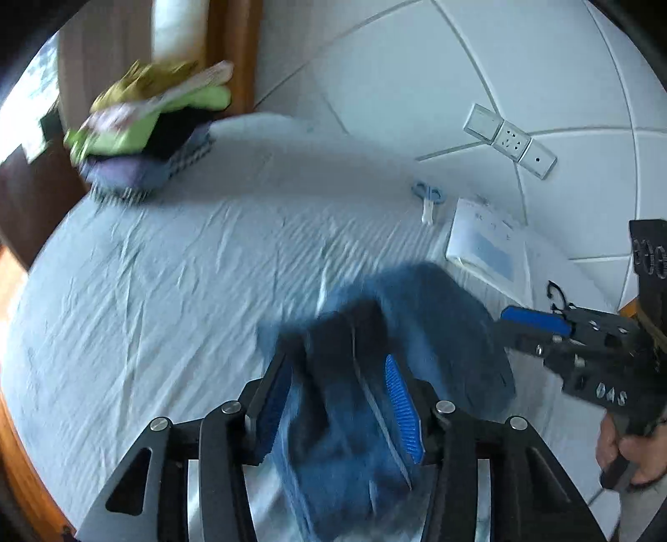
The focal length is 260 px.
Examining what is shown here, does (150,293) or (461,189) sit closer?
(150,293)

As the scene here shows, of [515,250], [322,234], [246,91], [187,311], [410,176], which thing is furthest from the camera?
[246,91]

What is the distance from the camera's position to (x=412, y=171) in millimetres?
475

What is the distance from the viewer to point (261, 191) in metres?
0.365

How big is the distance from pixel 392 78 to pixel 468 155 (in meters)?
0.279

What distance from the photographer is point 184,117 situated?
277 millimetres

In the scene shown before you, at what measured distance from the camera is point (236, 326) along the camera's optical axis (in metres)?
0.247

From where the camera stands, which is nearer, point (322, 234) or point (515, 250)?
point (322, 234)

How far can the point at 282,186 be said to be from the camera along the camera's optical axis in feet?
1.242

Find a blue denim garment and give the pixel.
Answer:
(417, 334)

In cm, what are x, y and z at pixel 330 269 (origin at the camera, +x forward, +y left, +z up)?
(30.4, 0.9, 2.4)

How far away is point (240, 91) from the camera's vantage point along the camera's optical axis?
1.778 ft

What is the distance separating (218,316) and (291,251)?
0.118 meters

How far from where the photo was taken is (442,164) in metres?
0.597

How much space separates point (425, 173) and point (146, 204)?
535mm

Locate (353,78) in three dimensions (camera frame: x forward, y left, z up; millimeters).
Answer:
(510, -41, 560)

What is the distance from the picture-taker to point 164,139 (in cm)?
26.7

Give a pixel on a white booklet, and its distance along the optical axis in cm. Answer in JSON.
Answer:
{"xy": [488, 246], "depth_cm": 37.1}

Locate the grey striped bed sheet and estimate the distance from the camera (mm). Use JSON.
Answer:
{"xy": [188, 271], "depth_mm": 271}

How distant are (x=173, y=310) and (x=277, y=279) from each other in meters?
0.125
